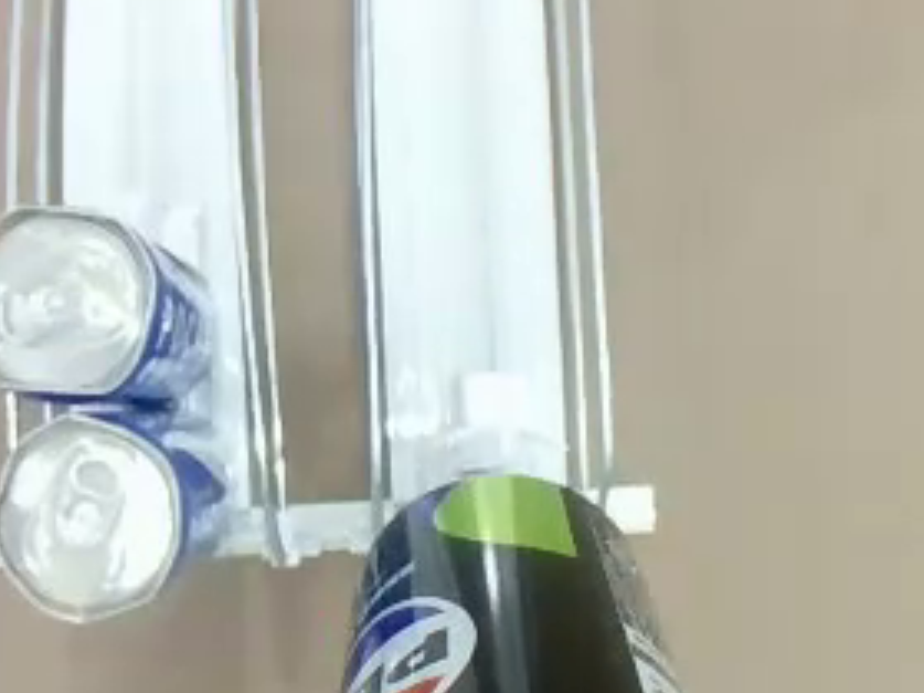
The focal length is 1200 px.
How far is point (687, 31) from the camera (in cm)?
44.4
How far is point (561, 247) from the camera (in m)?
0.441
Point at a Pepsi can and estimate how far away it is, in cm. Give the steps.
Position in the image: (104, 508)
Opposite edges: (81, 621), (125, 427)
Span in pixels = √((125 - 81)² + (621 - 427)²) = 199 px
Physical span ≈ 5.1 cm
Distance = focal length × physical span / span in pixels = 1200 × 5.1 / 199 = 30.8 cm
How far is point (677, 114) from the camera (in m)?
0.445
